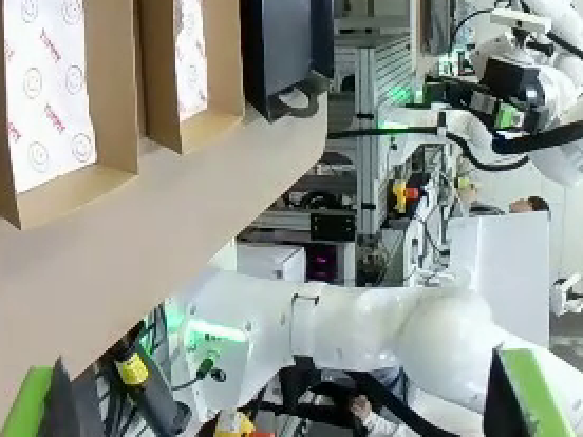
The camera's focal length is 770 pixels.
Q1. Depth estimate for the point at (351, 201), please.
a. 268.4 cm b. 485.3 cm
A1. a.

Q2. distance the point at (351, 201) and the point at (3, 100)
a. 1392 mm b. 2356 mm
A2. b.

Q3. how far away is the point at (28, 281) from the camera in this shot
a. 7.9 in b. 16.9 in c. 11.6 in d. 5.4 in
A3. b.

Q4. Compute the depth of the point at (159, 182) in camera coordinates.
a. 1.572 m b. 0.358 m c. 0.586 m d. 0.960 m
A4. c.

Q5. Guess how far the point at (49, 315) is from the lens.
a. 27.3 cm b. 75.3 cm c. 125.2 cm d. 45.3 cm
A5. d.

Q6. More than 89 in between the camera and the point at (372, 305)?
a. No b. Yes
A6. a.

